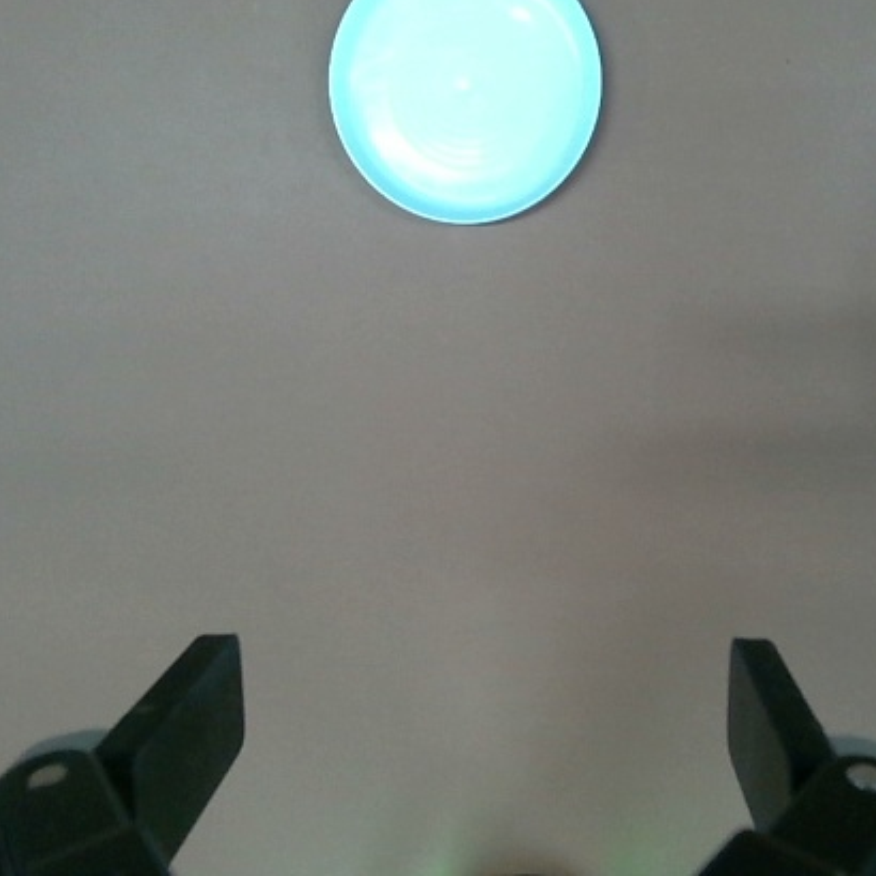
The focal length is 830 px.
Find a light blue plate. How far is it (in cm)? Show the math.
Pixel: (466, 54)
Endpoints: (330, 81), (601, 81)
Apparent span = 601 - 330 = 271 px
Physical span ≈ 18.4 cm
Distance = focal length × physical span / apparent span = 830 × 18.4 / 271 = 56.4 cm
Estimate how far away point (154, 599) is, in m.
0.649
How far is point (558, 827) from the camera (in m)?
0.668
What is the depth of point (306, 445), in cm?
62.1
